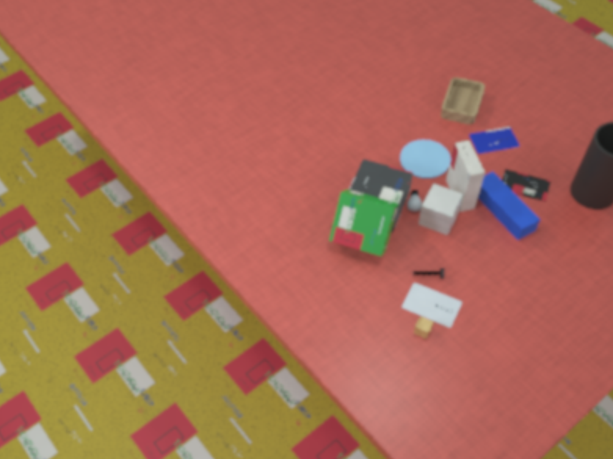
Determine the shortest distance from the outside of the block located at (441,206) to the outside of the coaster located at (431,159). 2.3 inches
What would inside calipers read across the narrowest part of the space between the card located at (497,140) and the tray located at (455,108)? 1.0 inches
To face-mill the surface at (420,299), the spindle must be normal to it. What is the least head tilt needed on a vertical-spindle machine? 0 degrees
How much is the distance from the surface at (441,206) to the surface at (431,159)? 6.4 inches
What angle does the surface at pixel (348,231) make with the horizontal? 49 degrees
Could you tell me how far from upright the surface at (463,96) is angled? 89 degrees
